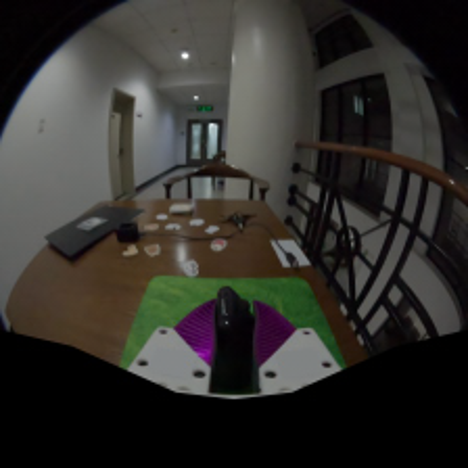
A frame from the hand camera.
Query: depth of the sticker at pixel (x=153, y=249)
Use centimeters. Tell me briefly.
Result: 35.3 cm from the camera.
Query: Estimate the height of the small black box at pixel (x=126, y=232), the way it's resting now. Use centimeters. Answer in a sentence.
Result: I'd say 3.0 cm.
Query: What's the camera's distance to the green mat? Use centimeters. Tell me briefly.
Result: Estimated at 23.8 cm.
